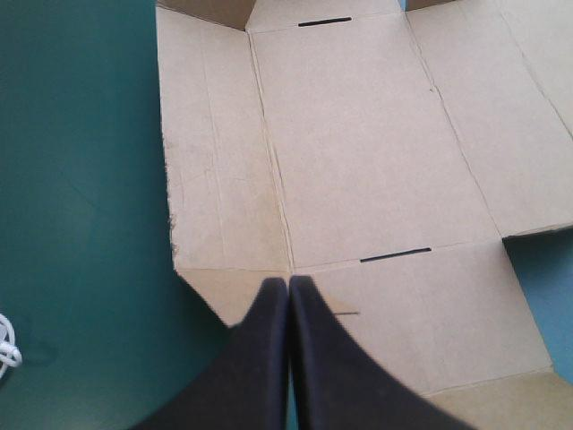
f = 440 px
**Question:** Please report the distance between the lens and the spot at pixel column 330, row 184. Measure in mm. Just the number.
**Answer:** 394

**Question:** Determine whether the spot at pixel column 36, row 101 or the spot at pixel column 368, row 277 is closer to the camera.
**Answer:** spot at pixel column 368, row 277

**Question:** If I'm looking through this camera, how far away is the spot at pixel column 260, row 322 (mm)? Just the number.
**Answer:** 91

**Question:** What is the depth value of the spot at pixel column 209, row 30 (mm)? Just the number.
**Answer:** 447

